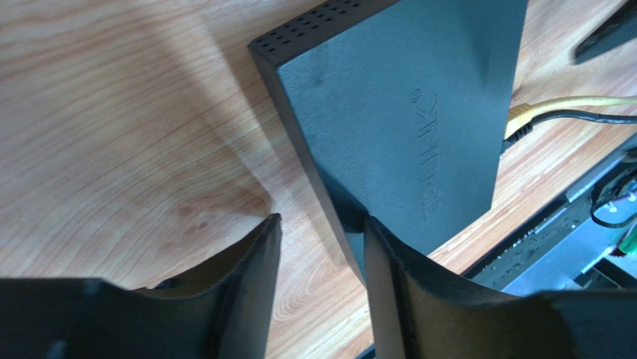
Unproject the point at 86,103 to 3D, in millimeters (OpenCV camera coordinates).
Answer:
(-67, -22, 91)

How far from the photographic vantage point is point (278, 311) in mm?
207

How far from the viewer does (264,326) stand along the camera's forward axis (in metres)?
0.102

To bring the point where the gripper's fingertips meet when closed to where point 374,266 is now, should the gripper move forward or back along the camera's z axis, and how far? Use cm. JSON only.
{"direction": "back", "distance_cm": 4.0}

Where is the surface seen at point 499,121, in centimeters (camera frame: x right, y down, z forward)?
(8.6, -3.0, 15.7)

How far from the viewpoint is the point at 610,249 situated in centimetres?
80.7

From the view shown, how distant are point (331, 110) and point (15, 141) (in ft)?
0.295

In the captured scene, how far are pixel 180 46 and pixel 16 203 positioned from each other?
0.069m

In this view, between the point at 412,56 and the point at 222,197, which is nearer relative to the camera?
the point at 412,56

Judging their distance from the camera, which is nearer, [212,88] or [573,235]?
[212,88]

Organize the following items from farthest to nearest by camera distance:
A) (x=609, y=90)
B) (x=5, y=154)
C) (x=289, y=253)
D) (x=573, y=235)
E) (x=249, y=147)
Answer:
(x=573, y=235) > (x=609, y=90) > (x=289, y=253) > (x=249, y=147) > (x=5, y=154)

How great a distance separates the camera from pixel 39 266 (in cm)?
11.1

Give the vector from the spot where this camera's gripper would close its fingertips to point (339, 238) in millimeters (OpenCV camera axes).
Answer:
(9, 9, 16)

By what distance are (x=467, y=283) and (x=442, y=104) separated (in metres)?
0.078

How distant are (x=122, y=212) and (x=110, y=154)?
24 millimetres

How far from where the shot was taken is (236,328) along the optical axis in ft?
0.227

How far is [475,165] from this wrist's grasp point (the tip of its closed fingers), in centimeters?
8.8

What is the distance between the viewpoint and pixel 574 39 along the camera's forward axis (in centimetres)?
19.4

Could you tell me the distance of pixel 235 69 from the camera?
4.16 inches

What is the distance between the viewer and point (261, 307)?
0.095 m

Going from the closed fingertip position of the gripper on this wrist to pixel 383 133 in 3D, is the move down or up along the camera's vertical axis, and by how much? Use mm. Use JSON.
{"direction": "up", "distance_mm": 38}

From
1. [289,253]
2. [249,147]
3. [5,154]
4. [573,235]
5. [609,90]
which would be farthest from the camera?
[573,235]

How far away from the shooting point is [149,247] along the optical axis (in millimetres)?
129

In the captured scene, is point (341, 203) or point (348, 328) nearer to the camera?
point (341, 203)

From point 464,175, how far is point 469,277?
0.247 meters

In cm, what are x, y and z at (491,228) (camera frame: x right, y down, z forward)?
(16.4, 4.5, 31.3)

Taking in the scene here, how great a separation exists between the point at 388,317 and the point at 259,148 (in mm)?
78
